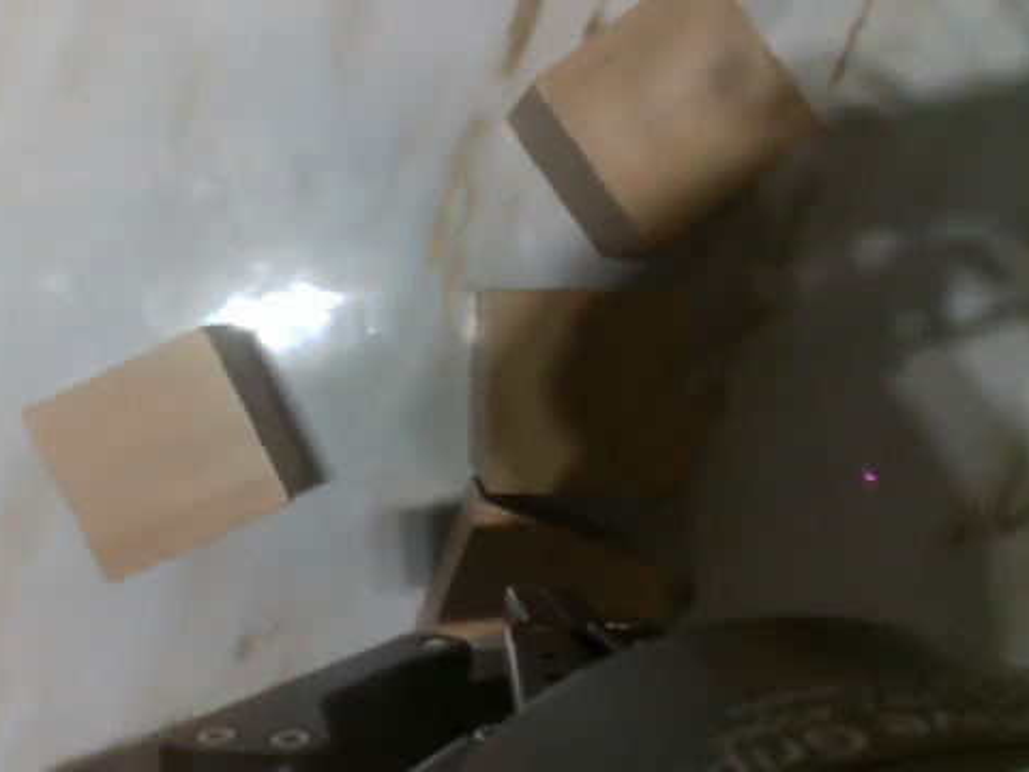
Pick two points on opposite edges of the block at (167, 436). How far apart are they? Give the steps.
Real span ≈ 5.8 cm
Edges: (131, 359), (215, 537)
Span in pixels = √((215 − 131)² + (537 − 359)²) = 197 px
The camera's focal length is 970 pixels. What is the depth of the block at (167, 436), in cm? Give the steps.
Depth = focal length × real span ÷ span in pixels = 970 × 5.8 ÷ 197 = 28.6 cm
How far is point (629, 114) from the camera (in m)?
0.277
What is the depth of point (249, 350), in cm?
34.1
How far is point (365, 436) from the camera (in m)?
0.343
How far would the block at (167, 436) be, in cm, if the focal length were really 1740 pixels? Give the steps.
Depth = focal length × real span ÷ span in pixels = 1740 × 5.8 ÷ 197 = 51.2 cm
